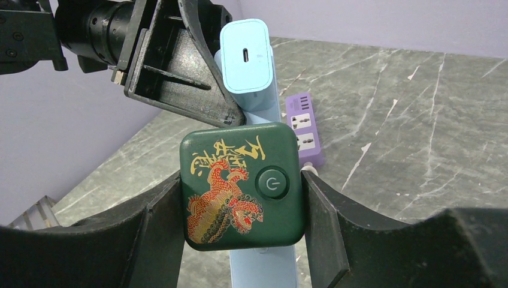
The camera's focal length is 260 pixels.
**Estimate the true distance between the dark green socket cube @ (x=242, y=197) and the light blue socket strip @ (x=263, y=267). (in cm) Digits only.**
6.8

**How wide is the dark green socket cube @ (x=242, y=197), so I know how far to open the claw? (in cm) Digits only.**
5.4

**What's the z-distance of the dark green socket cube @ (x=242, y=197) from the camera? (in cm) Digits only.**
11.7

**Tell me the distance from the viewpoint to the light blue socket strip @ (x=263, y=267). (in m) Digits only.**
0.159

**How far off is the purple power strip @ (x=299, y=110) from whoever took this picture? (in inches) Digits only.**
19.0

